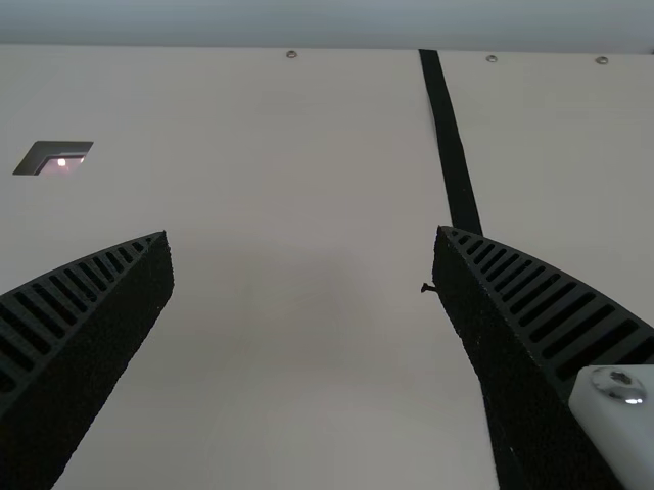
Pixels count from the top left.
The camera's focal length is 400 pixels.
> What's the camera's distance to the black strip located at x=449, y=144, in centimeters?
40.8 centimeters
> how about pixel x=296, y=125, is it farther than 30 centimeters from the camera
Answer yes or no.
yes
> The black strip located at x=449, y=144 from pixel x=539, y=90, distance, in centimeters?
15.9 centimeters
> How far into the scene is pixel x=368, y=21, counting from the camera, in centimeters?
54.1 centimeters
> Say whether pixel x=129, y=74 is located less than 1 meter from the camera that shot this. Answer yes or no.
yes
